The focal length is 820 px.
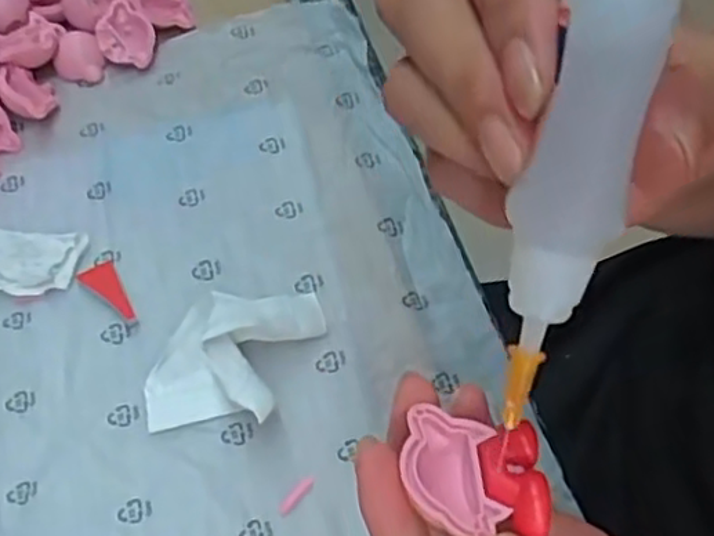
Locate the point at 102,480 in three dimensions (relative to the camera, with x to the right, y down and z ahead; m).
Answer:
(-0.095, 0.080, 0.307)

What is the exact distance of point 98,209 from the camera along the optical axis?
37.6cm

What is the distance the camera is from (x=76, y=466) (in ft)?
1.02

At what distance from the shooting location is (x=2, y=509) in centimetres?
30.5

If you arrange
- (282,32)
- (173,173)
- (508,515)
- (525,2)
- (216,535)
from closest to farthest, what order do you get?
(525,2) → (508,515) → (216,535) → (173,173) → (282,32)

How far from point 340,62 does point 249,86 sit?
49 millimetres

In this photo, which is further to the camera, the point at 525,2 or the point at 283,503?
the point at 283,503

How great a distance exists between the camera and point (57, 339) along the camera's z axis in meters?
0.34

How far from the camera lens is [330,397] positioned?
0.32 meters

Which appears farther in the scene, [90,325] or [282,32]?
[282,32]

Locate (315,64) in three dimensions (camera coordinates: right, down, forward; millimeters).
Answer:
(-21, -103, 418)

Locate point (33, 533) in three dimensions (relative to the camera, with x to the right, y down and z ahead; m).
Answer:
(-0.118, 0.097, 0.298)

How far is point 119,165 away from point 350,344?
0.481ft

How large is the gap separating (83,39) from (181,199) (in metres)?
0.12

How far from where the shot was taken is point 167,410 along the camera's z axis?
1.043 ft

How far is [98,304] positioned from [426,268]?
0.459 feet

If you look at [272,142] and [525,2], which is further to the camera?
[272,142]

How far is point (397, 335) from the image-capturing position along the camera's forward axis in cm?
33.3

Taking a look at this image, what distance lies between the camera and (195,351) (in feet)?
1.06

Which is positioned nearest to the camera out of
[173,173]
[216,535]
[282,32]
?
[216,535]

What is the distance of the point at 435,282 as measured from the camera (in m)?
0.35

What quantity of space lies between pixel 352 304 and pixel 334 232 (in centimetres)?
3.7

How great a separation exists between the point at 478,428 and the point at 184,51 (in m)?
0.29
